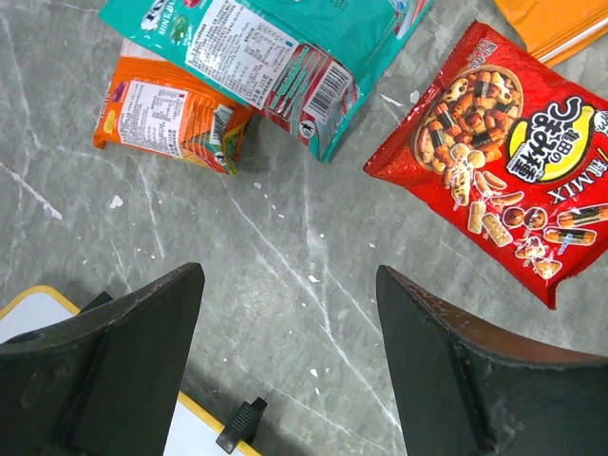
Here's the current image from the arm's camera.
Query: What's the distance to the surface at (370, 342) from the camera position? Measure in cm. Roughly is fine. Tell me briefly.
Result: Depth: 26 cm.
Query: If I'm looking through this camera, how far away is the surface at (503, 88)? Measure in cm. Roughly is fine. Answer in a sentence.
Result: The camera is 21 cm from the surface at (503, 88).
Query: For this photo, is the surface at (203, 240) or the surface at (419, 65) closer to the camera? Answer in a sentence.
Result: The surface at (419, 65) is in front.
Query: How far is it from the surface at (370, 342) over to the surface at (88, 92)? Measure in cm. Roughly is fine. Answer in a sentence.
Result: They're about 33 cm apart.
Query: Is the surface at (88, 92) in excess of 59 cm from the lens?
Result: No
Query: How far is the surface at (483, 339) from where the picture was taken? Measure in cm. Roughly is fine. Tell me briefly.
Result: Around 8 cm.
Query: Estimate how far from the lens the surface at (273, 436) is. Measure in cm. Roughly is fine. Tell me briefly.
Result: Roughly 27 cm.
